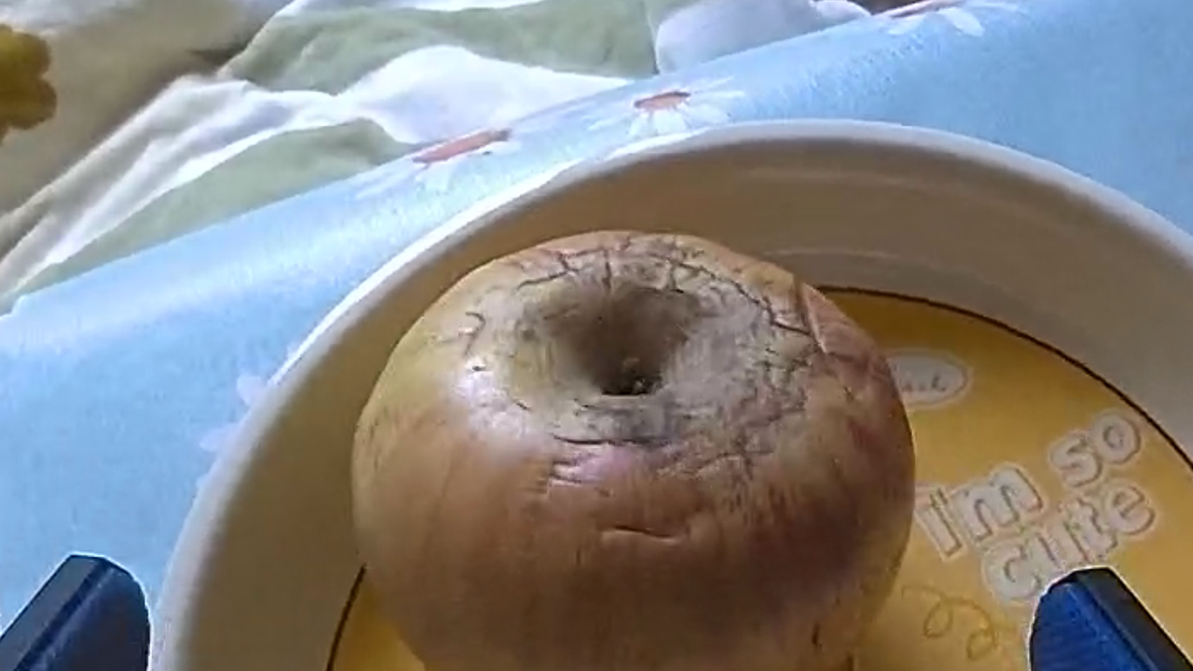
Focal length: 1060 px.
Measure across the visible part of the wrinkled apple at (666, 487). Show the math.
Physical span: about 6.8 cm
Endpoints: (354, 518), (914, 463)
Span in pixels = sqrt((914 - 354)^2 + (518 - 463)^2) = 563 px
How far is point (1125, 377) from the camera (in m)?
0.177
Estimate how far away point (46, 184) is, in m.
0.478
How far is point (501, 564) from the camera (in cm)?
10.9
